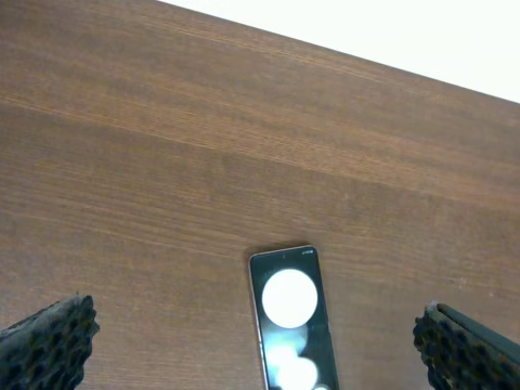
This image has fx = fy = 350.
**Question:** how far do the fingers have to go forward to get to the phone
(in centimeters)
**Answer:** The phone is 17.3 cm ahead.

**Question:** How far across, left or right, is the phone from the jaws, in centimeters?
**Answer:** 3.2 cm to the right.

